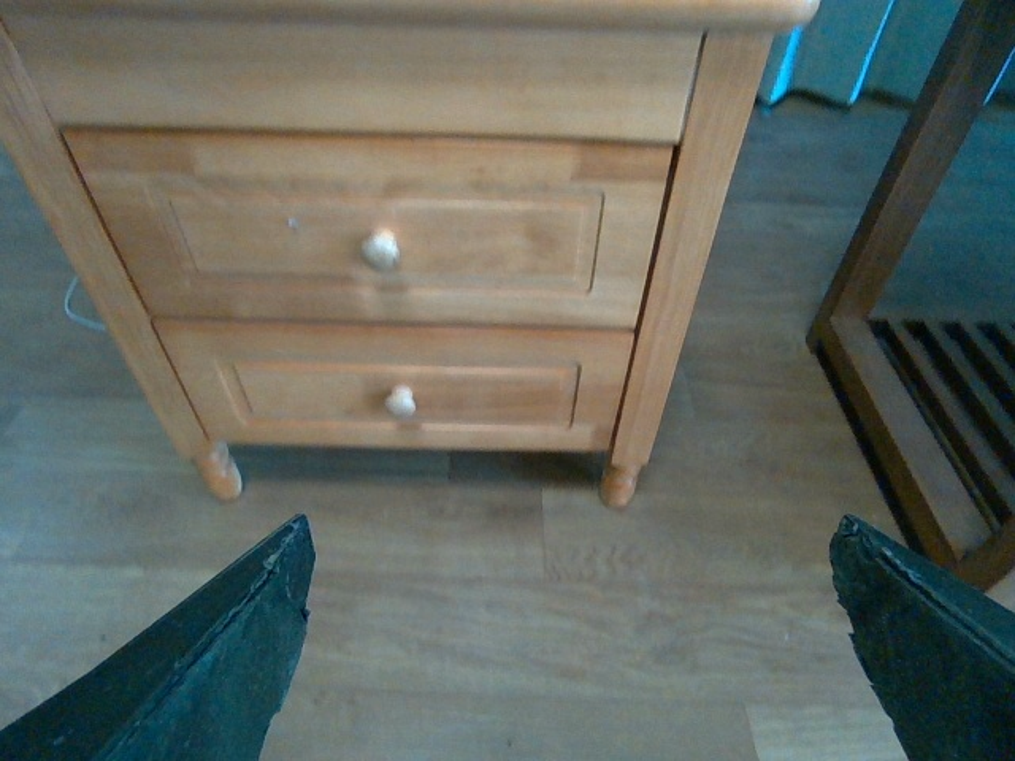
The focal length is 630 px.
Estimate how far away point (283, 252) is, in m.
0.433
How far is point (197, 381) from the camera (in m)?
0.526
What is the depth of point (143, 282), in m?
0.453
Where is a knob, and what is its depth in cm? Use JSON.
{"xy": [383, 252], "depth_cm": 42.0}
